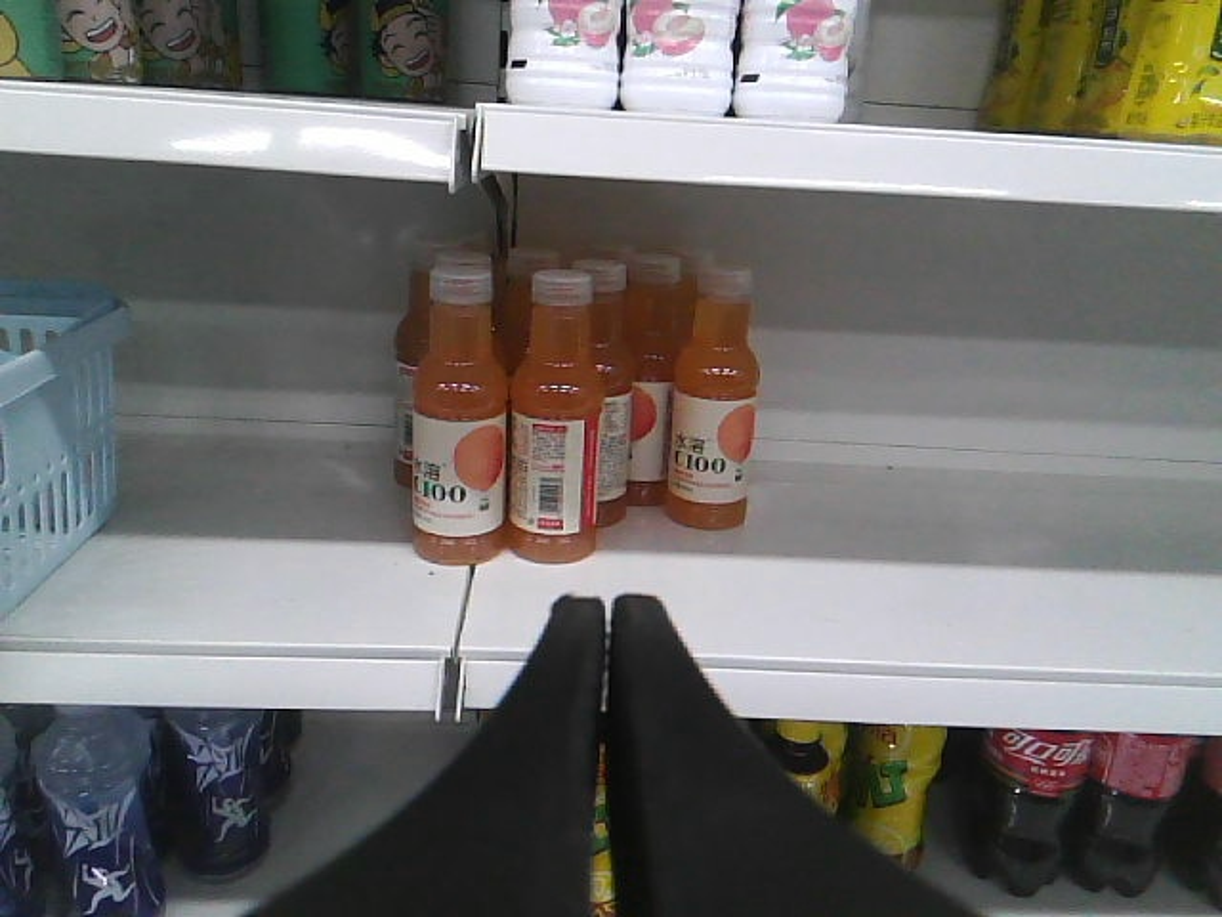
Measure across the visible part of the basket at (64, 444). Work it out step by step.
Actual span ≈ 18.8 cm
Endpoints: (64, 283), (64, 558)
Apparent span = 558 − 283 = 275 px
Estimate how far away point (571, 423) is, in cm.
62.4
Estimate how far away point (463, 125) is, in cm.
44.5
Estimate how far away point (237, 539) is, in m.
0.664
